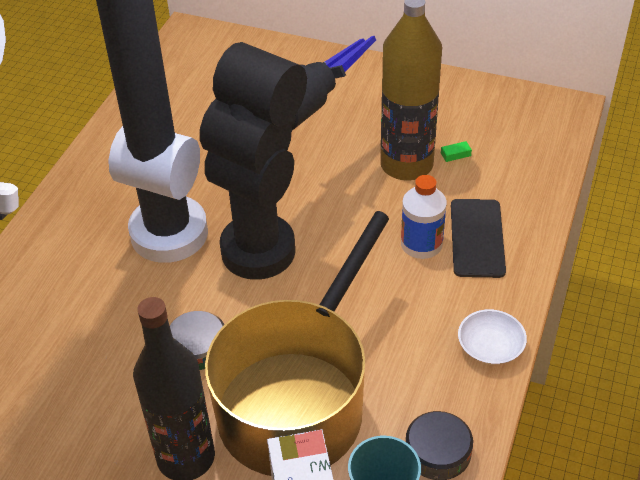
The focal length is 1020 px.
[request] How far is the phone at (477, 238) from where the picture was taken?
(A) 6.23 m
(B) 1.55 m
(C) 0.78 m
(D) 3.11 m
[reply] (B)
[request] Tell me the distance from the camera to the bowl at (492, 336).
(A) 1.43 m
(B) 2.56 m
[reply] (A)
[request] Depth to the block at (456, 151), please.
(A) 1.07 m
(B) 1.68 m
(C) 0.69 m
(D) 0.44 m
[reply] (B)
